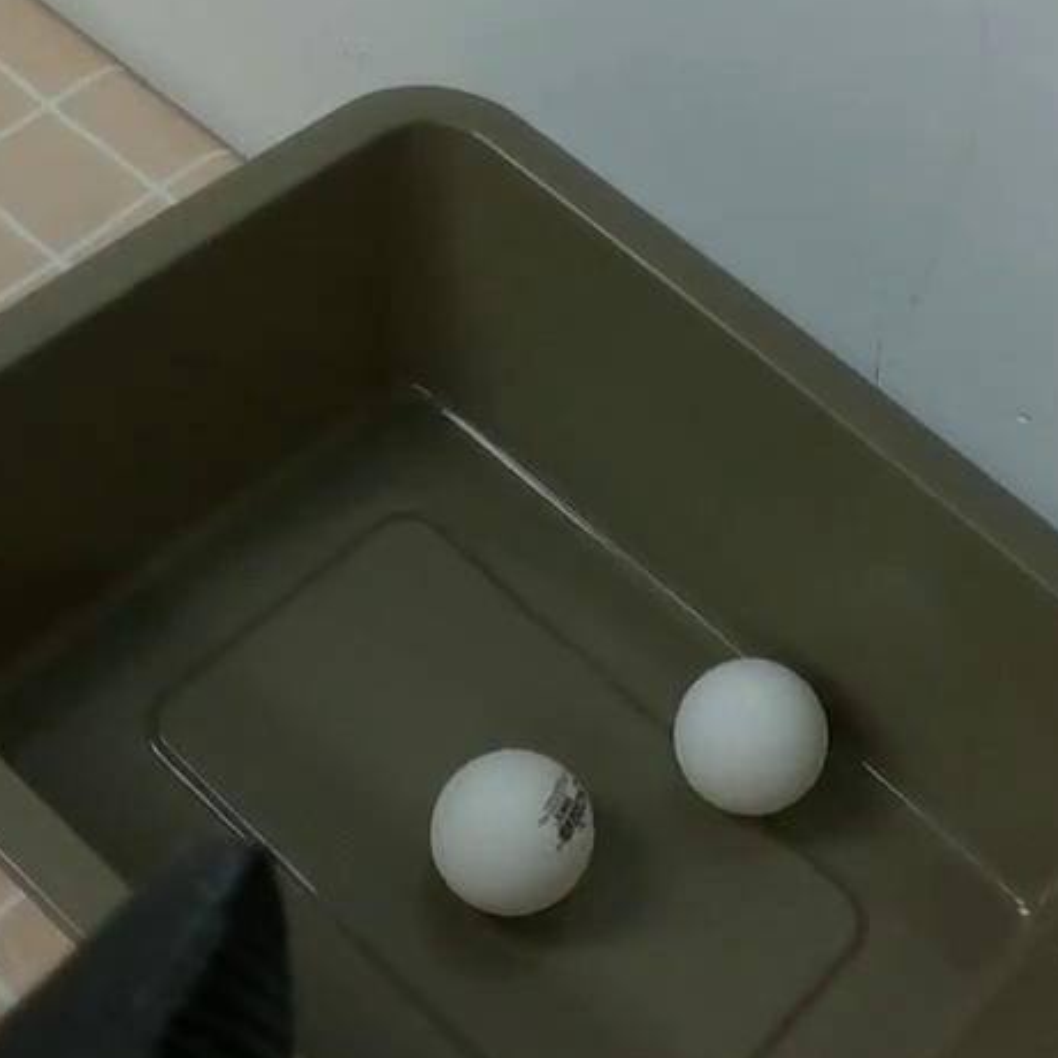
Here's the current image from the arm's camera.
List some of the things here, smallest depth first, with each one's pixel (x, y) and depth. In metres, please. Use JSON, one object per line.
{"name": "white ball", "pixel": [511, 833], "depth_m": 0.498}
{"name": "white ball", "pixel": [750, 737], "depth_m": 0.529}

